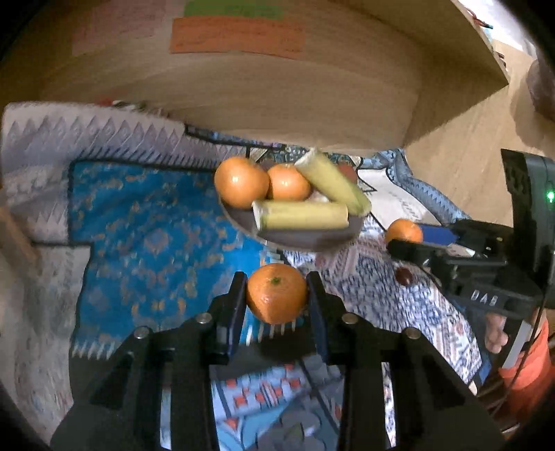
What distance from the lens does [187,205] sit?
256 millimetres

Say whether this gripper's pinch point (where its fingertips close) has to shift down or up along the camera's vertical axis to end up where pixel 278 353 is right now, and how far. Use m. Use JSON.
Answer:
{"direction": "down", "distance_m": 0.066}

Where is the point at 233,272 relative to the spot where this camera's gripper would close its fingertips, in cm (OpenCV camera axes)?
(-4.2, 1.2, 7.0)

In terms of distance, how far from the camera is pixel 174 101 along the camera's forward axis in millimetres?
258

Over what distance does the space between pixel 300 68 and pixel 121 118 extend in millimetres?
274

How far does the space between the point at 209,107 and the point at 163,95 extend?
3.08 inches

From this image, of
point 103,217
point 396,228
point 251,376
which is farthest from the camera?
point 103,217

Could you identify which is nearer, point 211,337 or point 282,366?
point 211,337

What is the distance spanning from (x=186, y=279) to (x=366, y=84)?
1.417 feet

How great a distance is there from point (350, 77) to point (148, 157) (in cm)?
35.2

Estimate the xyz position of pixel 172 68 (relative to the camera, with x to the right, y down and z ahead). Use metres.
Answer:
(-0.151, -0.226, 0.219)

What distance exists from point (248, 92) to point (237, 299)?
31.0cm

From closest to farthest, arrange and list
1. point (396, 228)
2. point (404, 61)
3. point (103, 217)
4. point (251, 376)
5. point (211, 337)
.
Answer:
1. point (211, 337)
2. point (251, 376)
3. point (396, 228)
4. point (103, 217)
5. point (404, 61)

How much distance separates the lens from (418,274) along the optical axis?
8.80 inches

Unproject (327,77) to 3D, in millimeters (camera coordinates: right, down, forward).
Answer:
(86, -253, 299)

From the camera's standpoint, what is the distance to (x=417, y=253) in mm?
140

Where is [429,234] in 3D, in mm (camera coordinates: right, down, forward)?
(145, 10, 167)

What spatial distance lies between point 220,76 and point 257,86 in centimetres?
6.2

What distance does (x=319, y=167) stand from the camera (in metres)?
0.234

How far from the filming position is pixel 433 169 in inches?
14.56

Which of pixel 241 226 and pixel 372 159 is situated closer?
pixel 241 226

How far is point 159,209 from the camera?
0.242 metres

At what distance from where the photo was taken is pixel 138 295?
0.523ft

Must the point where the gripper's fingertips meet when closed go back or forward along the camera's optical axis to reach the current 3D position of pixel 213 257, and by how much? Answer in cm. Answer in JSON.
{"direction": "forward", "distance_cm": 8.0}

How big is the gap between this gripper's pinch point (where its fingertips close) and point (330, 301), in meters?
0.047

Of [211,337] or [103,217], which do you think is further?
[103,217]

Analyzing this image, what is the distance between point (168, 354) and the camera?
62mm
